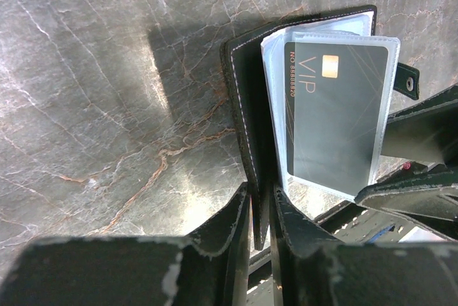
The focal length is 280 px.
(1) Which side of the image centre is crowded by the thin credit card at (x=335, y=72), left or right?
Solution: right
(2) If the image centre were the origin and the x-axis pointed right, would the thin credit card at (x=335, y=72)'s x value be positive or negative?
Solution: positive
